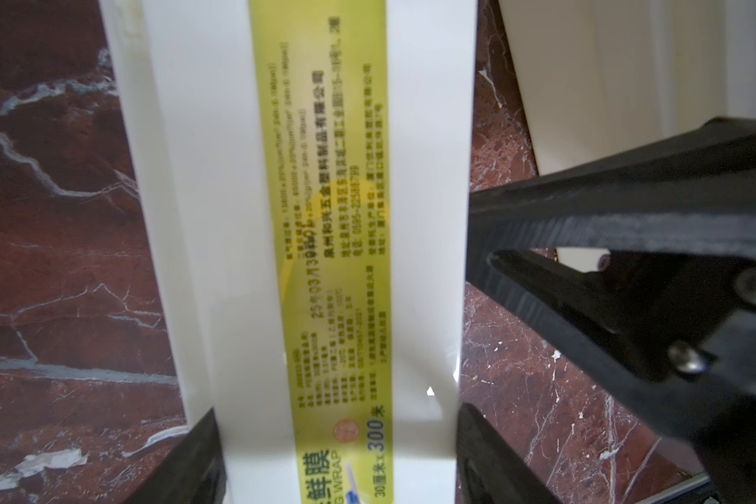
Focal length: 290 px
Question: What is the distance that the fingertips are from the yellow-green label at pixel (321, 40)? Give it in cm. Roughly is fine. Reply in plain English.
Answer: The gap between the jaw tips and the yellow-green label at pixel (321, 40) is about 10 cm.

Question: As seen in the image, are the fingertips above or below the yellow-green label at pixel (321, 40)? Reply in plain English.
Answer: The fingertips appear below the yellow-green label at pixel (321, 40) in the image.

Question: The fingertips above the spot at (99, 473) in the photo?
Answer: Yes.

